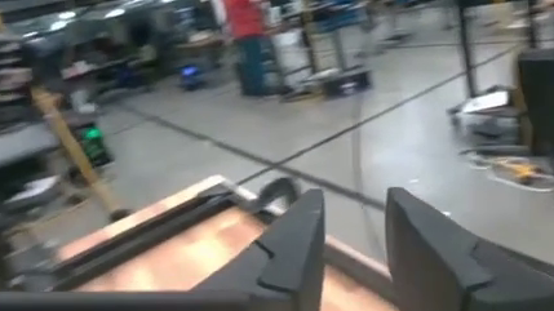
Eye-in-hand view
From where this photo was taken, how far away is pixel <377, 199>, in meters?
2.42 m.
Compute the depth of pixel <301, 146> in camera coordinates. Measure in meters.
3.61 m.
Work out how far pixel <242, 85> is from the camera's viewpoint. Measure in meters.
5.80 m.
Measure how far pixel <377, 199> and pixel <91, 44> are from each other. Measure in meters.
5.69 m.
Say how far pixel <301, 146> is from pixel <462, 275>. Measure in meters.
3.56 m.
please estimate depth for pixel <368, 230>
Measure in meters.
2.17 m.
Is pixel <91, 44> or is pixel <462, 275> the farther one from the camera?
Pixel <91, 44>.
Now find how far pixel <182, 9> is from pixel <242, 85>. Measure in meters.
1.83 m.
